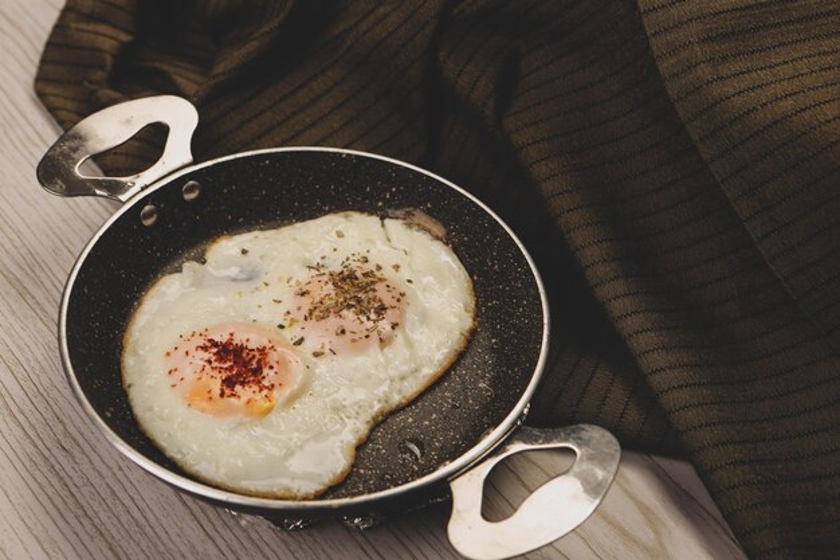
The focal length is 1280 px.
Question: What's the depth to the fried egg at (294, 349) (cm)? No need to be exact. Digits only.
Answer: 45

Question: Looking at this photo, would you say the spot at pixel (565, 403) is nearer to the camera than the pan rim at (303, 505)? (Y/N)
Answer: N

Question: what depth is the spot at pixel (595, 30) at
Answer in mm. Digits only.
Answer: 491

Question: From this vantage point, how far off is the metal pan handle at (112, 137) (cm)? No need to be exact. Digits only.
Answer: 48

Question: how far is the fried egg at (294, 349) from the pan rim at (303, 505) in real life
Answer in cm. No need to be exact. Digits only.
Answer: 8

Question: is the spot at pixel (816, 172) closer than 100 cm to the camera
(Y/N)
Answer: Y

